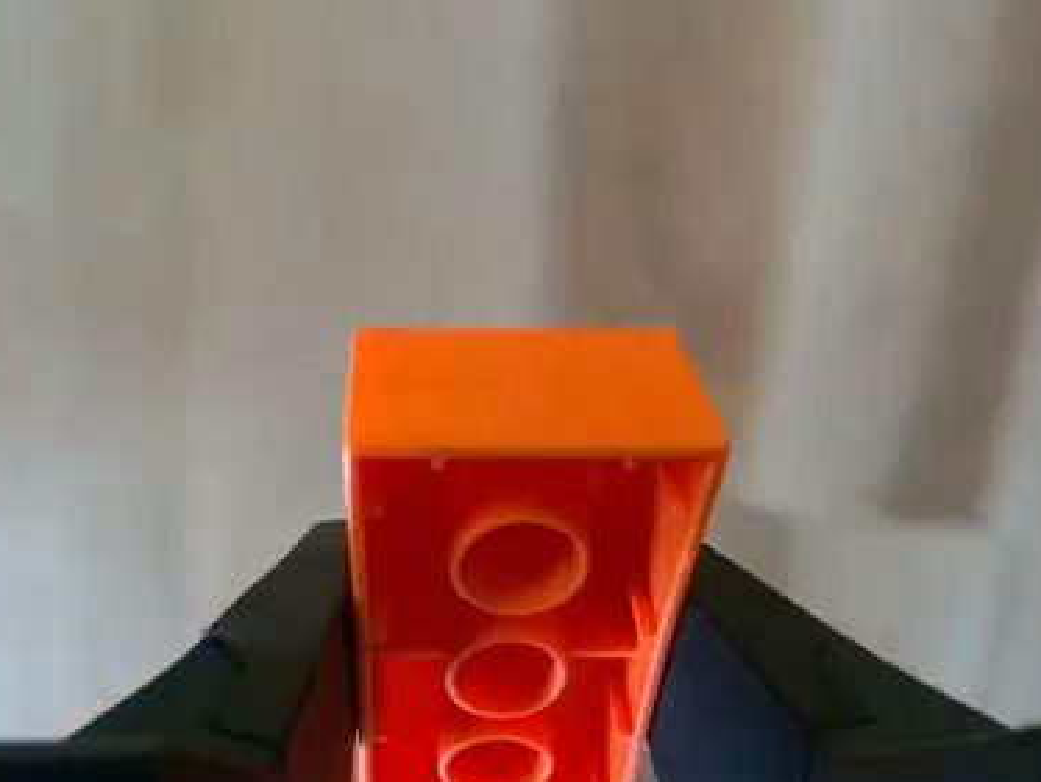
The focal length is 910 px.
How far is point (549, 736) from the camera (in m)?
0.10
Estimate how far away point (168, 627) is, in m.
0.19
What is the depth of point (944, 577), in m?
0.17
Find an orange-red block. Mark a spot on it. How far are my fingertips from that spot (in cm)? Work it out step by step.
Where the fingertips would meet: at (498, 572), depth ≈ 11.0 cm
Orange-red block: at (535, 435), depth ≈ 7.4 cm
Ahead = object depth - fingertip depth = 7.4 - 11.0 = -3.6 cm
Right of the fingertips ≈ 0.0 cm
Down from the fingertips ≈ -1.7 cm
Distance = √(ahead² + right² + down²) = √((-3.6)² + 0.0² + (-1.7)²) = 4.0 cm
